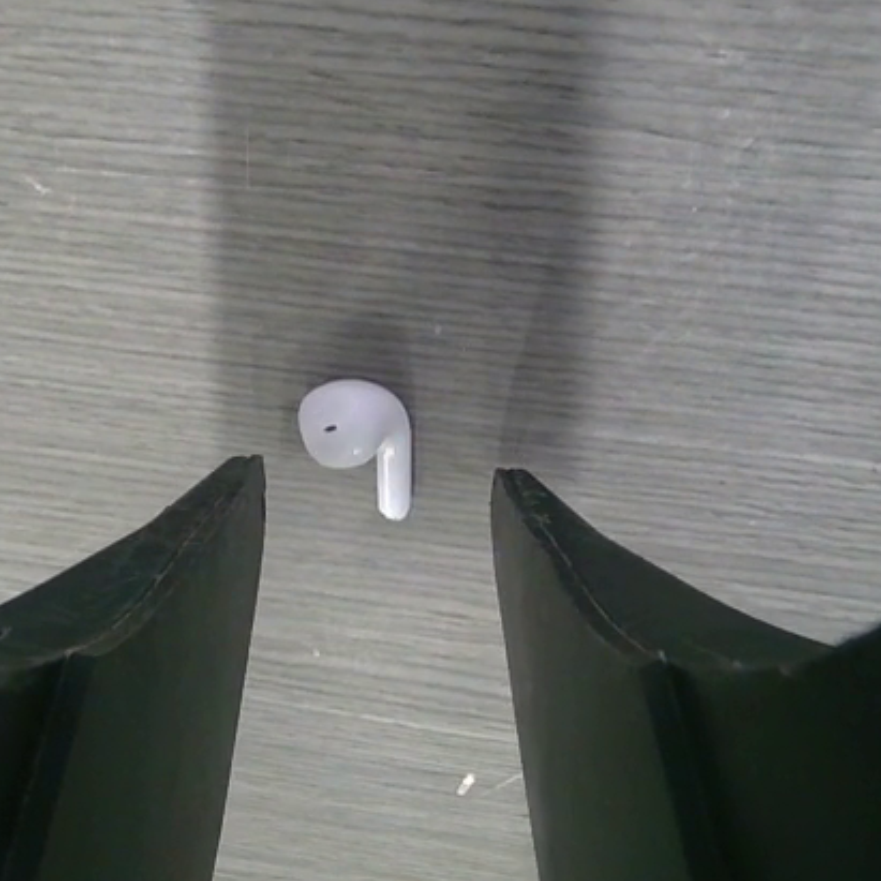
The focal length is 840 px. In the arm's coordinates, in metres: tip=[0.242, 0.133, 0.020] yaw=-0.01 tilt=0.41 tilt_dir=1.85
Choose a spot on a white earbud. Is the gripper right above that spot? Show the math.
White earbud: at (354, 423)
Where the gripper would land: (376, 473)
Gap right in the picture: about -0.003 m
Gap up in the picture: about 0.013 m
Picture right, in the arm's axes = (cos(yaw), sin(yaw)) = (cos(-0.01), sin(-0.01)) = (1.000, -0.010)
Picture up, in the arm's axes = (-sin(yaw), cos(yaw)) = (0.010, 1.000)
Move = gap right * picture right + gap up * picture up = -0.003 * (1.000, -0.010) + 0.013 * (0.010, 1.000) = (-0.003, 0.013) m
New position = tip + move = (0.242, 0.133) + (-0.003, 0.013) = (0.239, 0.146) m
Distance to move = sqrt((-0.003)^2 + 0.013^2) = 0.013 m
Lined up (within 0.02 m)? 0.013 < 0.02, so yes
